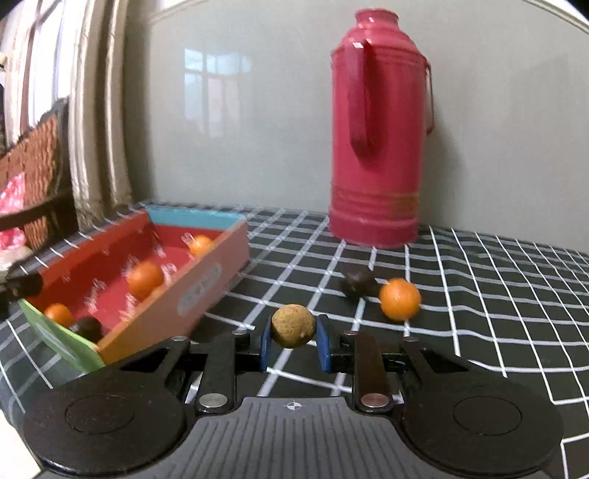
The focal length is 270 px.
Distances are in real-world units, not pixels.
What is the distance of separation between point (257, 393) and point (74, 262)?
24.8cm

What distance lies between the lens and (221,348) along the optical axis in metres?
0.083

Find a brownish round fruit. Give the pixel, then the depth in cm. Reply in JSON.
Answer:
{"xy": [293, 325], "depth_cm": 11.8}

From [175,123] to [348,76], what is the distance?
484 mm

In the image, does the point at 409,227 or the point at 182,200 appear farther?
the point at 182,200

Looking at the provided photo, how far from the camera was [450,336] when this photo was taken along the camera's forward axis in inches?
8.09

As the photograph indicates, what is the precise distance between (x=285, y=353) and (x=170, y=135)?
62.2 cm

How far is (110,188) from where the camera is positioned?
60.6cm

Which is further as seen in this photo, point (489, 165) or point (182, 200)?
point (182, 200)

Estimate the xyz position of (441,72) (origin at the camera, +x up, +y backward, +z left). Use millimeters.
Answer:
(322, -355, -266)

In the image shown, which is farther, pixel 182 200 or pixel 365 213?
pixel 182 200

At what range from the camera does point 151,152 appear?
2.100ft

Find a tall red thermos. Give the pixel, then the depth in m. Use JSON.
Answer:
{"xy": [376, 147], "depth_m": 0.320}

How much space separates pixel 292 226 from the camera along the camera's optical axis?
0.453m

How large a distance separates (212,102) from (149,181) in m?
0.300

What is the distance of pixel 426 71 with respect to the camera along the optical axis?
28.7cm

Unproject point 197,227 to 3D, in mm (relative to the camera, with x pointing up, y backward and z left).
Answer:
(35, -345, 123)

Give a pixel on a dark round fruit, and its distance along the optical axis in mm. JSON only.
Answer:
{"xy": [356, 281], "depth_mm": 260}

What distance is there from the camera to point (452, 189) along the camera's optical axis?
1.423 feet

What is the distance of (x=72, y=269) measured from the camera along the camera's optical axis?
0.237 m
